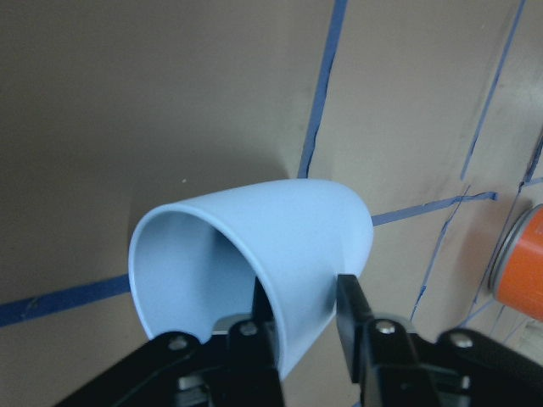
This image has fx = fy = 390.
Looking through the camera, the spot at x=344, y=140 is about 0.284 metres away.
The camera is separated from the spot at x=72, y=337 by 0.182 metres.
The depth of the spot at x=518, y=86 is 0.472 metres.
